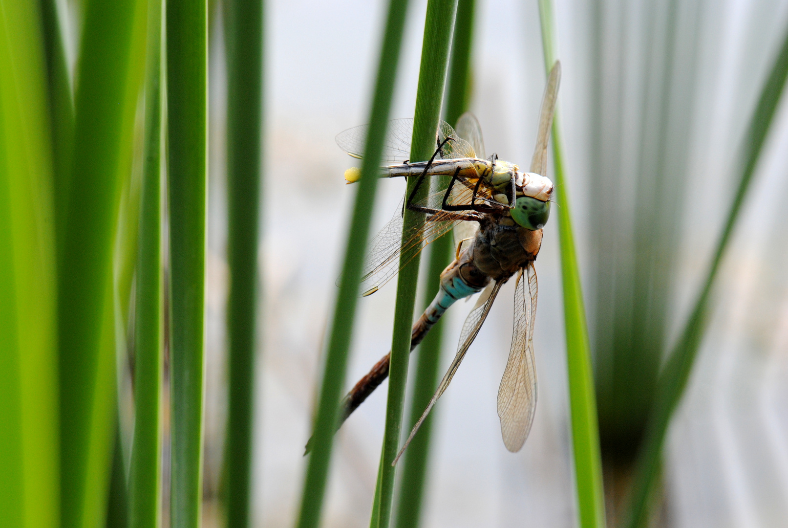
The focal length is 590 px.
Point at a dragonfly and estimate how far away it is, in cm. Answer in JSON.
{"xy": [481, 251], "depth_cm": 11.8}
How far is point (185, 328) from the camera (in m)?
0.07
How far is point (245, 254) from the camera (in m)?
0.09
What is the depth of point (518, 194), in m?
0.11
